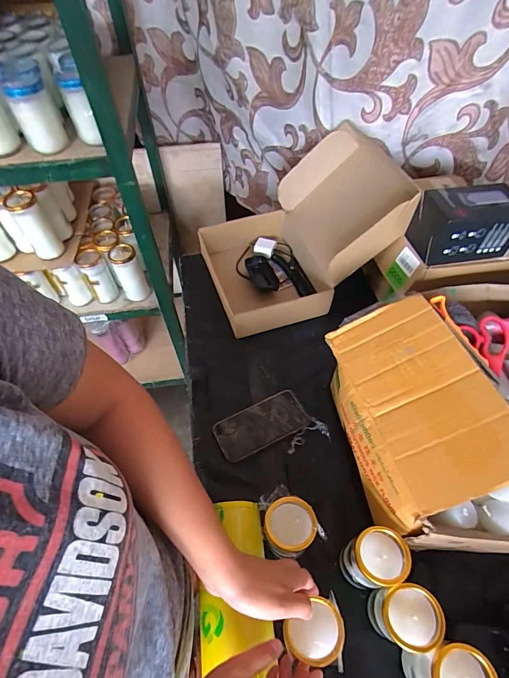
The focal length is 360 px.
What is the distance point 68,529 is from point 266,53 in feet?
2.996

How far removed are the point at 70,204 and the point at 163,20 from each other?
0.473 metres

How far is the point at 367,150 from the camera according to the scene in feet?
2.636

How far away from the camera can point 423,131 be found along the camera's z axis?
0.808 m

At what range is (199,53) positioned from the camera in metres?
0.934

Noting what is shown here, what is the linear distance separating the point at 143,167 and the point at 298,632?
120.5cm

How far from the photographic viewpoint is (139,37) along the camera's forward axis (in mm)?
944

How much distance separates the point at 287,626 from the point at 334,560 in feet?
0.513

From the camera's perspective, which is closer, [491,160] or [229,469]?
[229,469]

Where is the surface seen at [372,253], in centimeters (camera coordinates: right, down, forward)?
(21.6, -14.7, 68.4)

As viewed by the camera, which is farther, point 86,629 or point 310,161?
point 310,161

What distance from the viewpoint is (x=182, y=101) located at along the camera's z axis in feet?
3.494

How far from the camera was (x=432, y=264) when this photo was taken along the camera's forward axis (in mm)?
625

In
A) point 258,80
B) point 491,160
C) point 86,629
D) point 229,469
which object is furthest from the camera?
point 258,80

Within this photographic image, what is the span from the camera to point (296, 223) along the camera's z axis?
0.885 meters

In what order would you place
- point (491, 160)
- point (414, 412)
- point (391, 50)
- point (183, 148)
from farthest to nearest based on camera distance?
point (183, 148), point (491, 160), point (391, 50), point (414, 412)

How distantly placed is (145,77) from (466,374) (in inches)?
41.11

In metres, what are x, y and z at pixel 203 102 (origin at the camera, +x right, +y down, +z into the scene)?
(-0.138, -0.623, 1.052)

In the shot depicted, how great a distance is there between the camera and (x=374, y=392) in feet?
1.588

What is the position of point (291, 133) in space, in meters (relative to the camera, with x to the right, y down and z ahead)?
(0.084, -0.455, 0.880)

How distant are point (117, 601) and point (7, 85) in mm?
733

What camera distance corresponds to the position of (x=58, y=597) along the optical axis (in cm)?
16.7

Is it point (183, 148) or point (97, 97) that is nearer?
point (97, 97)
